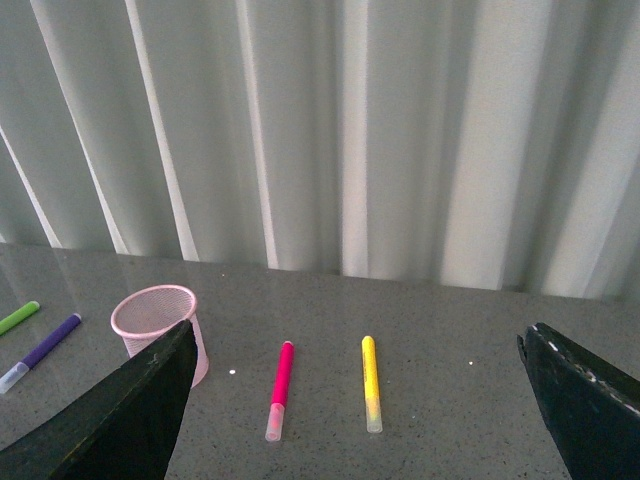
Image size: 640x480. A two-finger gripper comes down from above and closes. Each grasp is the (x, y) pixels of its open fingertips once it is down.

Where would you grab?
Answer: [[355, 378], [385, 379]]

